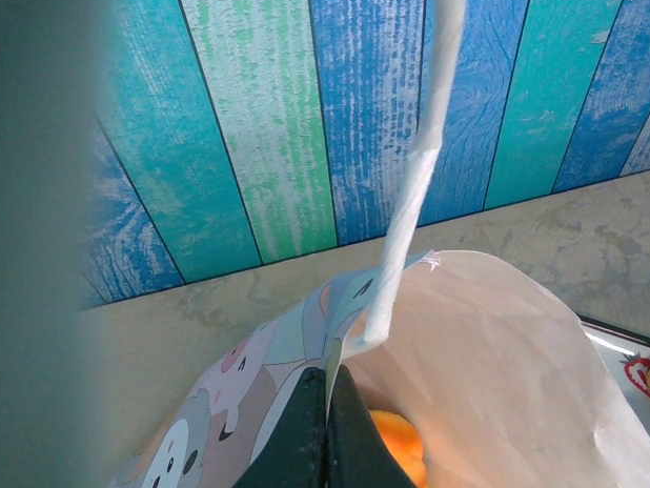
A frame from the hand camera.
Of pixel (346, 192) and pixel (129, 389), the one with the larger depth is pixel (346, 192).
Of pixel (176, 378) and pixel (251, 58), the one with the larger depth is pixel (176, 378).
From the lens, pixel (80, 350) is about 42.4cm away.
